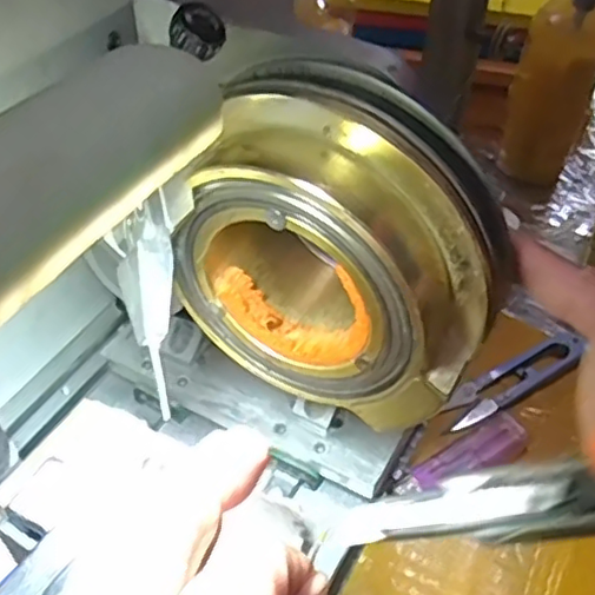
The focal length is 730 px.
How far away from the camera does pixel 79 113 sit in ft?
0.361

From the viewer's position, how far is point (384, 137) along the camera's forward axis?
0.658ft

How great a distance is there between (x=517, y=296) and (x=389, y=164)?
10.68 inches

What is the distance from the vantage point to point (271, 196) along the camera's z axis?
207 mm

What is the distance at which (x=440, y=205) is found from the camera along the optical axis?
20.4 cm

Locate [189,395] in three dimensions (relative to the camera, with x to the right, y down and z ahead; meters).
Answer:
(-0.049, 0.045, 0.336)

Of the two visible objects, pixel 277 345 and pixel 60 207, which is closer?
pixel 60 207

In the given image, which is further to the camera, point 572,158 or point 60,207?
point 572,158

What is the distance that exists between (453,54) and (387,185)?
0.674 ft

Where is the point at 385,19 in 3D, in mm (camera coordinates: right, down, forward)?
(68, -214, 554)

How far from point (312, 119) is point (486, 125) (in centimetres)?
42.1

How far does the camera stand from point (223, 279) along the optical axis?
25.4 cm

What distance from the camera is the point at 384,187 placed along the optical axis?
209 millimetres

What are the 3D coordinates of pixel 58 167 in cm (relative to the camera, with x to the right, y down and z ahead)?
(-3.2, -1.8, 10.1)

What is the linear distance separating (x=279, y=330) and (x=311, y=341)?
14 mm

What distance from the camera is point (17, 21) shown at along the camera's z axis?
22.8 cm

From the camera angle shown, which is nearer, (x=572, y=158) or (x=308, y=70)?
(x=308, y=70)

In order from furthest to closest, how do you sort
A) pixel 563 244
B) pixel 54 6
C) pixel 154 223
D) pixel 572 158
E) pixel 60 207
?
pixel 572 158
pixel 563 244
pixel 54 6
pixel 154 223
pixel 60 207

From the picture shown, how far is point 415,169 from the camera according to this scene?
0.661 ft

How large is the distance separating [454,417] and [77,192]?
302 millimetres

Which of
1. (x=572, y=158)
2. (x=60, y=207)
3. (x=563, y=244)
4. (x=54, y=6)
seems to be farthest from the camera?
(x=572, y=158)

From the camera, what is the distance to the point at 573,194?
1.727ft

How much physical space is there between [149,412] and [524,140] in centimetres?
33.1
